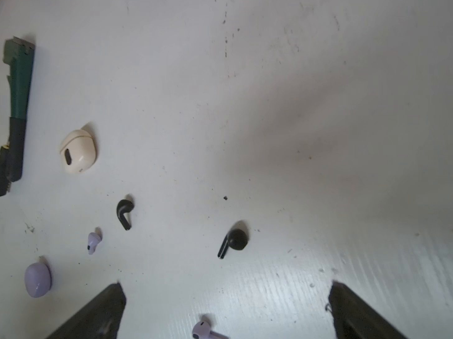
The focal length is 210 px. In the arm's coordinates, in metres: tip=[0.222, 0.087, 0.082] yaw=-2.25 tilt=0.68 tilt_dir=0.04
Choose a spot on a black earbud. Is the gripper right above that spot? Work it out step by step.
Black earbud: pixel (232, 241)
Spot straight below the gripper: (270, 248)
Error right in the picture ≈ -0.027 m
Error up in the picture ≈ 0.004 m
Picture right, in the arm's axes = (cos(yaw), sin(yaw)) = (cos(-2.25), sin(-2.25)) = (-0.628, -0.778)
Picture up, in the arm's axes = (-sin(yaw), cos(yaw)) = (0.778, -0.628)
Move = error right · picture right + error up · picture up = -0.027 · (-0.628, -0.778) + 0.004 · (0.778, -0.628) = (0.020, 0.018) m
Goal = tip + move = (0.222, 0.087) + (0.020, 0.018) = (0.242, 0.105) m
Distance to move = √(0.020² + 0.018²) = 0.027 m
Lined up (within 0.02 m)? 0.027 ≥ 0.02, so no
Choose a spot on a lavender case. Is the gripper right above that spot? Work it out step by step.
Lavender case: pixel (38, 279)
Spot straight below the gripper: (270, 248)
Error right in the picture ≈ -0.354 m
Error up in the picture ≈ -0.088 m
Picture right, in the arm's axes = (cos(yaw), sin(yaw)) = (cos(-2.25), sin(-2.25)) = (-0.628, -0.778)
Picture up, in the arm's axes = (-sin(yaw), cos(yaw)) = (0.778, -0.628)
Move = error right · picture right + error up · picture up = -0.354 · (-0.628, -0.778) + (-0.088) · (0.778, -0.628) = (0.154, 0.331) m
Goal = tip + move = (0.222, 0.087) + (0.154, 0.331) = (0.376, 0.418) m
Distance to move = √(0.154² + 0.331²) = 0.365 m
Lined up (within 0.02 m)? 0.365 ≥ 0.02, so no
